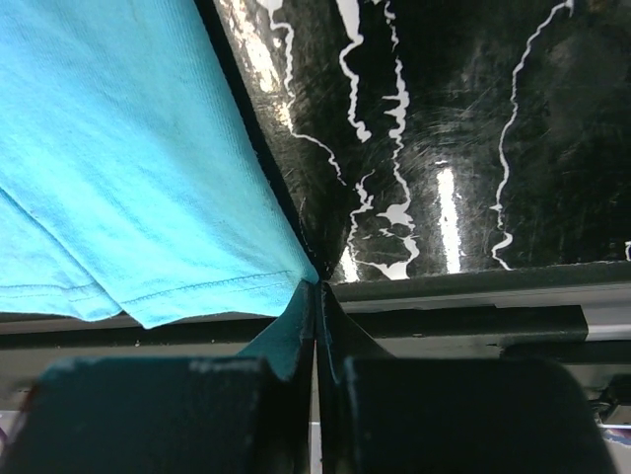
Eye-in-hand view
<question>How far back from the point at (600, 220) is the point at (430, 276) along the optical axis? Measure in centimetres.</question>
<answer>Roughly 3.1 centimeters.</answer>
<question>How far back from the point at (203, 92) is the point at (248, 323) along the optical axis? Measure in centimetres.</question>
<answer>Roughly 10.7 centimeters.</answer>
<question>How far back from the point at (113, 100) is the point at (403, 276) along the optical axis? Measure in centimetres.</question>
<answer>Roughly 4.7 centimeters.</answer>
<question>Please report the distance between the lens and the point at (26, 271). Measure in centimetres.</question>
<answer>Roughly 16.4 centimeters.</answer>
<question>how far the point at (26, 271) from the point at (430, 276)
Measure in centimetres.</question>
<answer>Roughly 16.9 centimeters.</answer>
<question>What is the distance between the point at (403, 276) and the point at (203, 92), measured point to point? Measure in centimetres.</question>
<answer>Roughly 9.3 centimeters.</answer>
